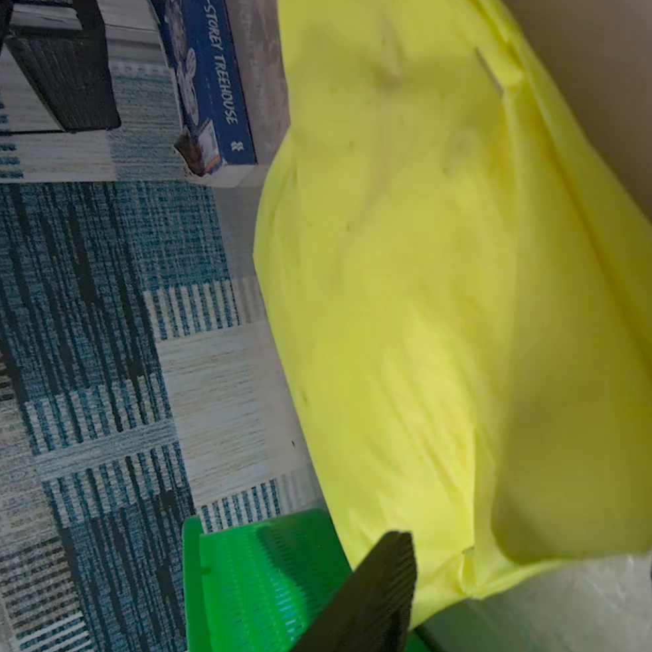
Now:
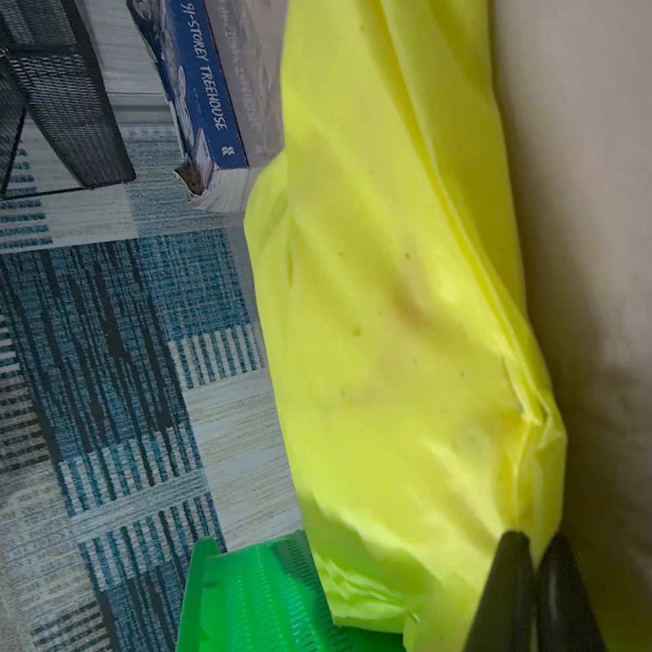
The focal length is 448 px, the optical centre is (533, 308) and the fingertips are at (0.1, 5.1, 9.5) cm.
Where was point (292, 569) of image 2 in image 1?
[281, 564]
